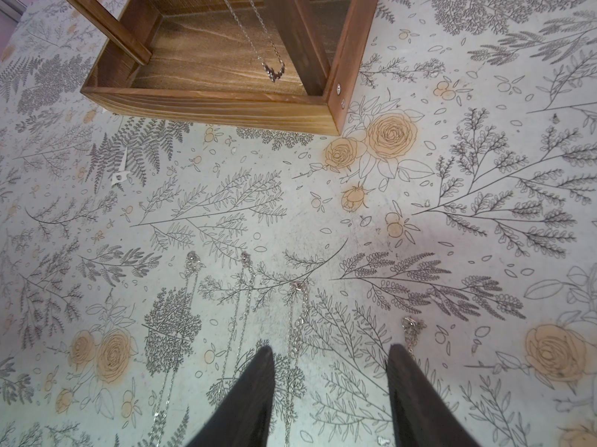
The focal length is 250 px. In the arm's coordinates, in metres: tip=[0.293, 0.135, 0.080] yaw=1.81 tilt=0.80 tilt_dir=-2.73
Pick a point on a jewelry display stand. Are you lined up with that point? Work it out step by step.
Jewelry display stand: at (188, 54)
Spot straight below the gripper: (348, 342)
Error right in the picture ≈ -0.181 m
Error up in the picture ≈ 0.274 m
Picture right, in the arm's axes = (cos(yaw), sin(yaw)) = (cos(1.81), sin(1.81)) = (-0.237, 0.972)
Picture up, in the arm's axes = (-sin(yaw), cos(yaw)) = (-0.972, -0.237)
Move = error right × picture right + error up × picture up = -0.181 × (-0.237, 0.972) + 0.274 × (-0.972, -0.237) = (-0.223, -0.241) m
New position = tip + move = (0.293, 0.135) + (-0.223, -0.241) = (0.070, -0.106) m
Distance to move = √((-0.223)² + (-0.241)²) = 0.328 m
Lined up (within 0.02 m)? 0.328 ≥ 0.02, so no
